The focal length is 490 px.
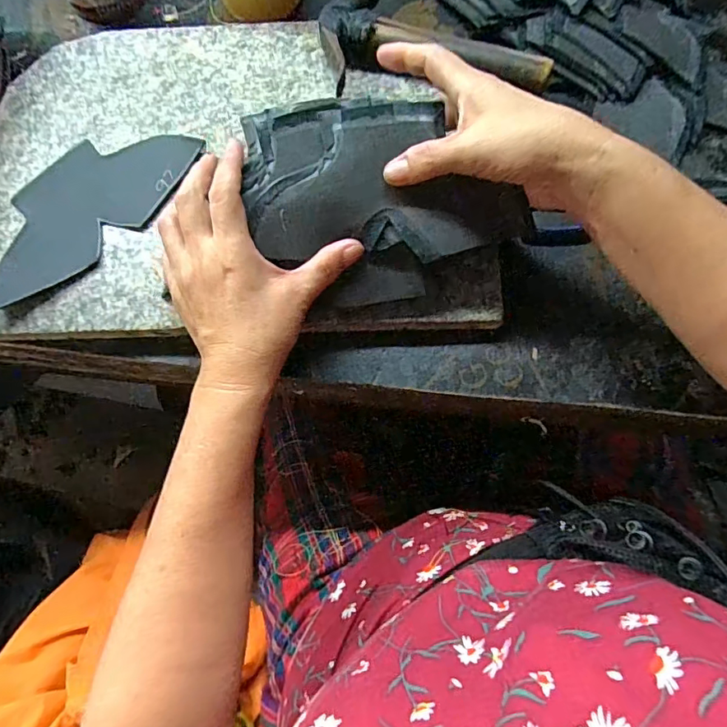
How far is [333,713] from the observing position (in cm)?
23.5

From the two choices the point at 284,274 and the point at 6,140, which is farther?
the point at 6,140

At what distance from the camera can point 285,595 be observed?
0.47 m

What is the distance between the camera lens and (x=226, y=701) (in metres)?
0.28

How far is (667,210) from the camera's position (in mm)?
260

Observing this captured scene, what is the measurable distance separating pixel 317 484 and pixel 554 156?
1.254 ft

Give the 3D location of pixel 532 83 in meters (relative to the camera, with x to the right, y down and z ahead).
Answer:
(0.126, -0.209, 0.369)

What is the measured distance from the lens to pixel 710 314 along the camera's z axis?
26.9 cm

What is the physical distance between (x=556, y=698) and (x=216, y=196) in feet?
1.03

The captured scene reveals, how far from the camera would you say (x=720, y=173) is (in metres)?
0.39

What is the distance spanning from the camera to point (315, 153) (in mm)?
309

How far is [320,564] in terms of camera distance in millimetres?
467

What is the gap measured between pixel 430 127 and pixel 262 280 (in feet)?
0.46

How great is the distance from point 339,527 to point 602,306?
31.1 cm

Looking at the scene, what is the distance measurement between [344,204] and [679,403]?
26.5 centimetres

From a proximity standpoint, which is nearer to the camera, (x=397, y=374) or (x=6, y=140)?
(x=397, y=374)

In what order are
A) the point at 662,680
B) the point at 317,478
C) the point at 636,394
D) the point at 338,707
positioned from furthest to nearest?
the point at 317,478 > the point at 636,394 > the point at 338,707 > the point at 662,680

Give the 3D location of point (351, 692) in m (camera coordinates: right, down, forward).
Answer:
(-0.006, 0.164, 0.246)

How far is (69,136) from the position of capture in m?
0.40

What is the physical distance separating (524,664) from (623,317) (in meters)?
0.25

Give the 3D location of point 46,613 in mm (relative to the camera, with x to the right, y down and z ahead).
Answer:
(-305, 241, 476)

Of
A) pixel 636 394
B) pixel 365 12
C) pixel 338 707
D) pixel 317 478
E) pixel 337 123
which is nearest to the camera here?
pixel 338 707

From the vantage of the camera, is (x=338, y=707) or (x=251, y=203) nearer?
(x=338, y=707)
